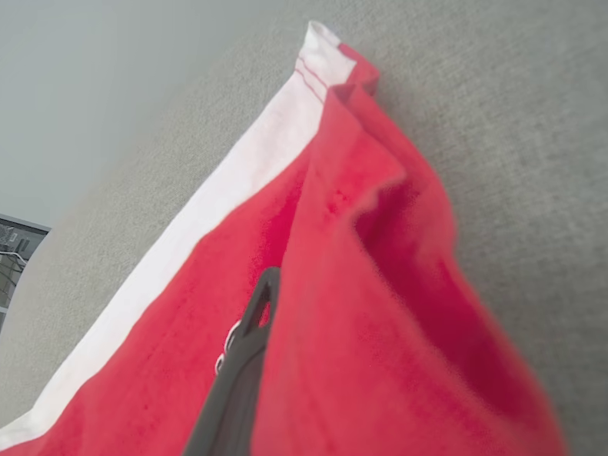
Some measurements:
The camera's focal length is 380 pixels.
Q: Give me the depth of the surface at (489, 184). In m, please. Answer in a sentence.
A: It's roughly 0.097 m from the lens.
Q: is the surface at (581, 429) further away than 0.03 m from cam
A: yes
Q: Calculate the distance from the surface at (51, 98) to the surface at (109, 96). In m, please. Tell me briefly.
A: About 0.090 m apart.
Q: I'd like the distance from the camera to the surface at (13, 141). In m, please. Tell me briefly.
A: Maybe 0.627 m.
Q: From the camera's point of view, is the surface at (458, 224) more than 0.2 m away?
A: no
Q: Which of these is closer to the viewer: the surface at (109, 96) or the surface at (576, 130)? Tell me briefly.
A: Going with the surface at (576, 130).
